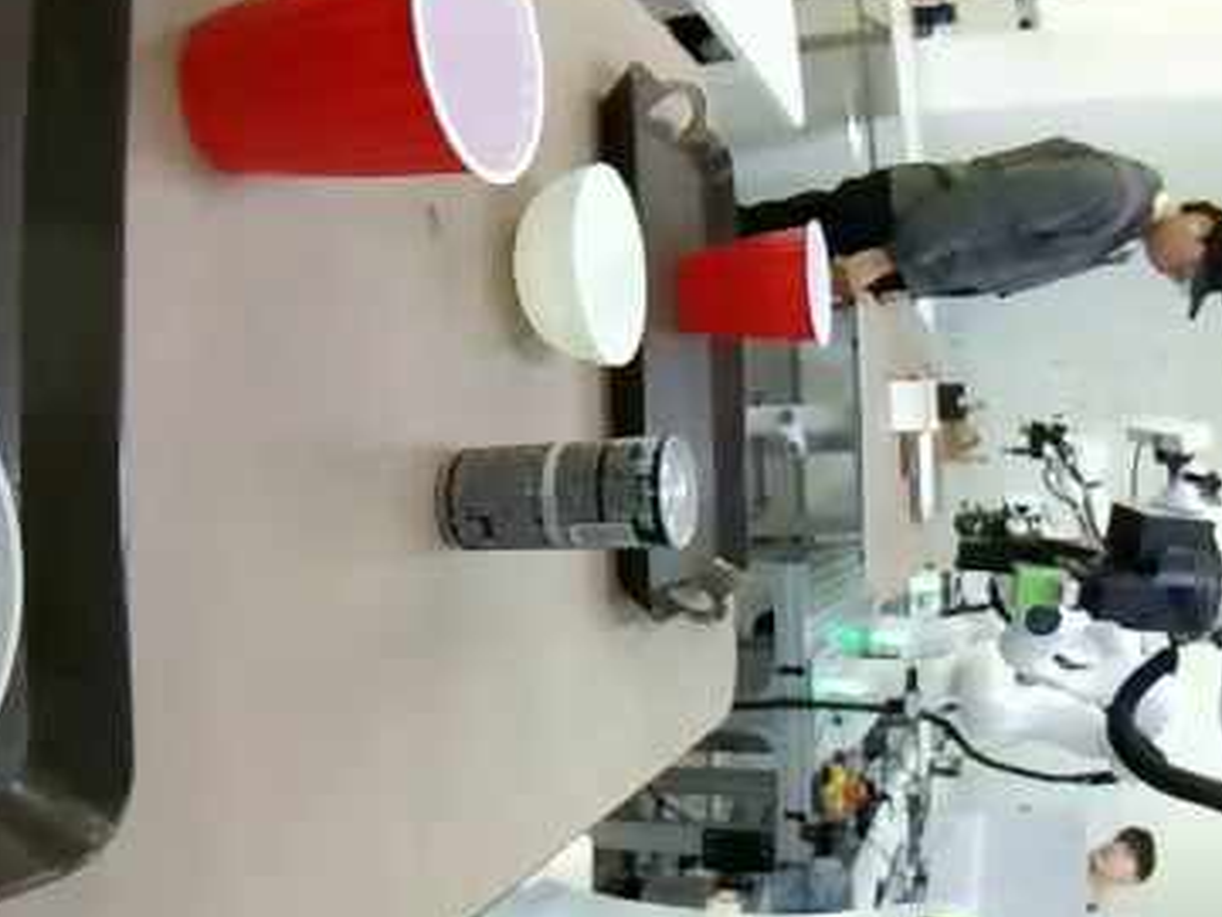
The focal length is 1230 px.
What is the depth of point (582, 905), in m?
1.008
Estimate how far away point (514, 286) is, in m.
0.672
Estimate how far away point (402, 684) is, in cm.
55.4
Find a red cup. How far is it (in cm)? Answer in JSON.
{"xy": [385, 62], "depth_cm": 36.0}
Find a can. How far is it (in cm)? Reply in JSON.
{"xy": [578, 494], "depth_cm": 55.1}
